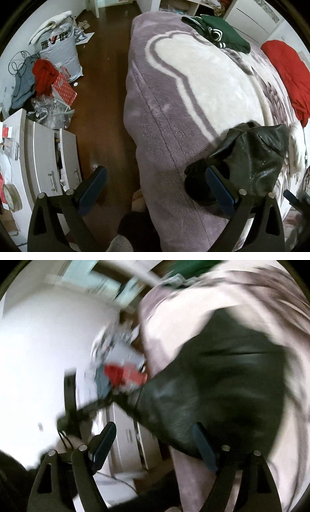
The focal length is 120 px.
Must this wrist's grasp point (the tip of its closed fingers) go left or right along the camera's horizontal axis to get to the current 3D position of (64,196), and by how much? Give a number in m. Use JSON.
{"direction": "left", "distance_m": 0.061}

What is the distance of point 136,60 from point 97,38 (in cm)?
99.0

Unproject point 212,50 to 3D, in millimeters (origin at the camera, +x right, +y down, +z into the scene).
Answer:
(193, -273, 303)

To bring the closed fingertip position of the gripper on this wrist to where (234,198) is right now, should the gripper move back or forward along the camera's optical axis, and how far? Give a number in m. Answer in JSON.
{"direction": "back", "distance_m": 0.075}

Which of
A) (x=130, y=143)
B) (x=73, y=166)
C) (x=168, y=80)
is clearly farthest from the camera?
(x=130, y=143)

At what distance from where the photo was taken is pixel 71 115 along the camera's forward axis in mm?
541

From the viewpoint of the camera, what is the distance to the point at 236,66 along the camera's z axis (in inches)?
12.12

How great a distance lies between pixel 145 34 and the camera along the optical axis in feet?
0.948

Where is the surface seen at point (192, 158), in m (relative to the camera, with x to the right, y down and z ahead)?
(0.065, 0.050, 0.206)

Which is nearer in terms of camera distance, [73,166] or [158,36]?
[158,36]

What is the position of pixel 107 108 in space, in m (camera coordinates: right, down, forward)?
(-0.281, -0.127, 0.630)

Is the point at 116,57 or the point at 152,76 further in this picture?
the point at 116,57

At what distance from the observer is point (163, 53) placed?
26.1cm

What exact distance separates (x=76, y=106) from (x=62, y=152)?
366mm

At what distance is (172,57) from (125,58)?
0.649 m

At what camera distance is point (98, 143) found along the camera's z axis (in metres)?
0.578

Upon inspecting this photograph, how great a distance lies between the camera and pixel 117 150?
0.591 metres

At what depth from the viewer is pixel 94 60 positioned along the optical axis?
2.300 ft

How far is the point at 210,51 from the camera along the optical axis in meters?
0.298

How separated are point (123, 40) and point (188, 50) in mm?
857

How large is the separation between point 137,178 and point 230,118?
0.508m

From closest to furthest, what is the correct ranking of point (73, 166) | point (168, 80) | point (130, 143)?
point (168, 80) → point (73, 166) → point (130, 143)

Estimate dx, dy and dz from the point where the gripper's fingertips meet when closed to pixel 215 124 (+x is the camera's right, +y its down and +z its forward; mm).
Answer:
(124, -48, 94)

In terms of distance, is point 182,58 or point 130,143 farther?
point 130,143

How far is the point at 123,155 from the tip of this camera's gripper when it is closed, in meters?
0.499

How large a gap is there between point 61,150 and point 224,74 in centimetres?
62.1

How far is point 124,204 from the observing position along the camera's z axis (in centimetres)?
52.6
